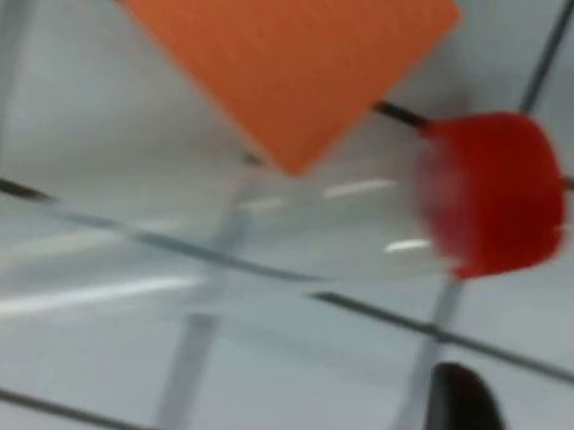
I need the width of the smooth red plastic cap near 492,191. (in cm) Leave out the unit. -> 2.9
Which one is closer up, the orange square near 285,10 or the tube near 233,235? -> orange square
